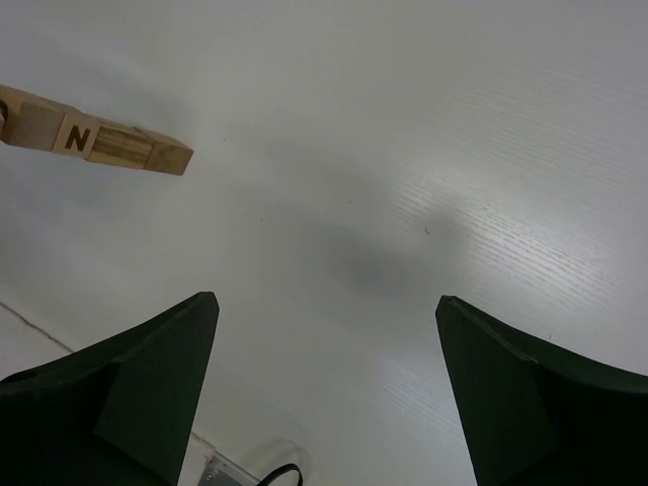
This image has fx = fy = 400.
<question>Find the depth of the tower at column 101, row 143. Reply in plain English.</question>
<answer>It's roughly 0.308 m from the lens.</answer>
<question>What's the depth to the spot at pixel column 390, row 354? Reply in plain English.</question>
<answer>Its depth is about 0.373 m.</answer>
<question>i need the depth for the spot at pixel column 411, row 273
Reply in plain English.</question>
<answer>It's 0.363 m away.</answer>
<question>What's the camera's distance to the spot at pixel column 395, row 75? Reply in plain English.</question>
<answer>0.354 m from the camera.</answer>
